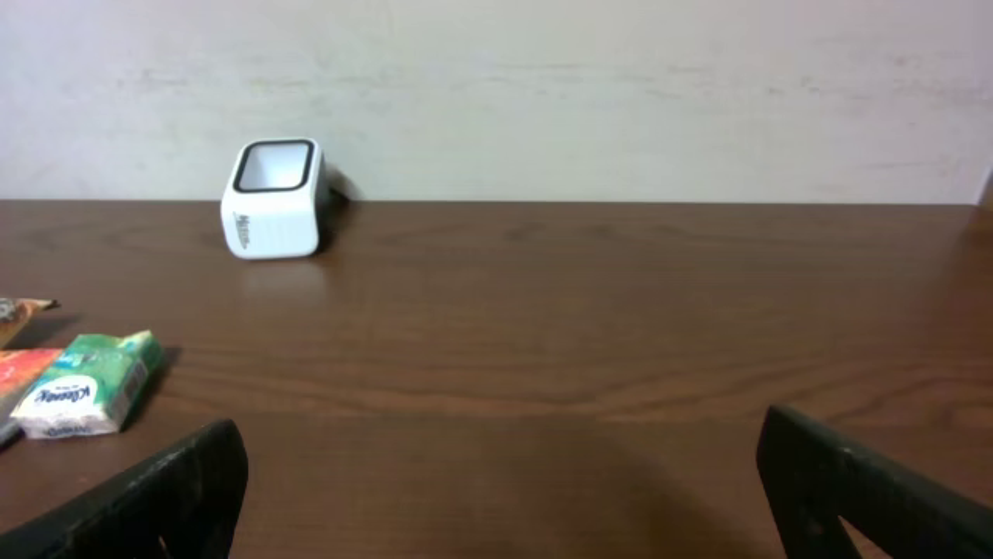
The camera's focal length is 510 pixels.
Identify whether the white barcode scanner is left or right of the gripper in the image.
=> Left
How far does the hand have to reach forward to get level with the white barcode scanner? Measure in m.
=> 0.386 metres
